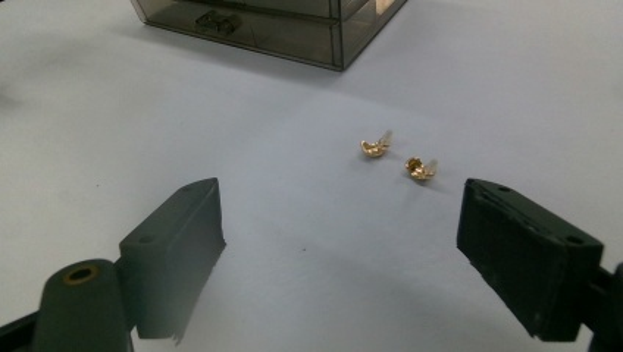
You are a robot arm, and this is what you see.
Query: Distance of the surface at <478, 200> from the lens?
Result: 85 mm
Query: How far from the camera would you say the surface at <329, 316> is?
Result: 126 mm
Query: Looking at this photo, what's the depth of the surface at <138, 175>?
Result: 190 mm
